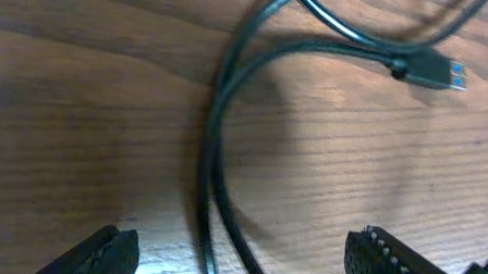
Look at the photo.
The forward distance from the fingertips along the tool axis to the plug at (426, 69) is 74mm.
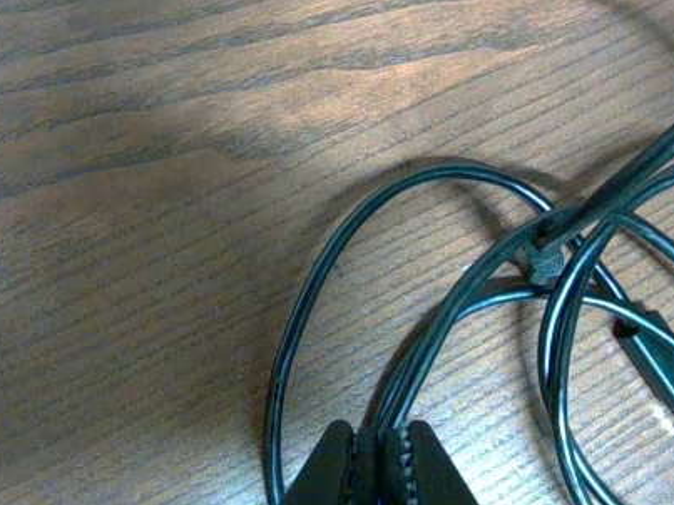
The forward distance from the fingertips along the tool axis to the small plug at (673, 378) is 61mm.
